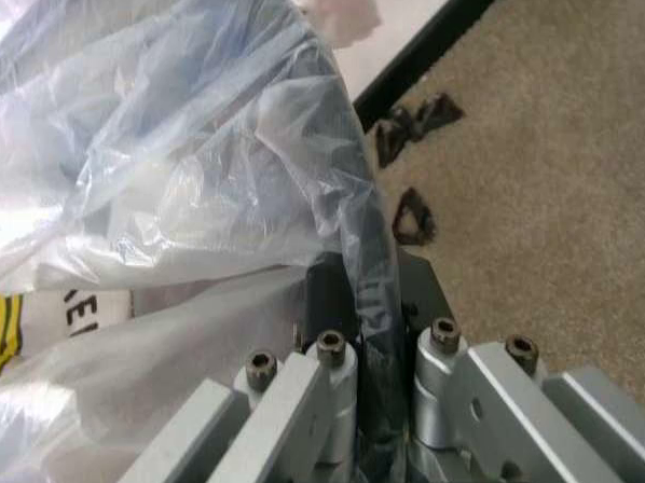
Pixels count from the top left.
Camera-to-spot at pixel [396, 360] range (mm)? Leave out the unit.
95
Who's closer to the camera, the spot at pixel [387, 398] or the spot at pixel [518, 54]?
spot at pixel [387, 398]
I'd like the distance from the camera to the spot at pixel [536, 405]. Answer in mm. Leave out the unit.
65
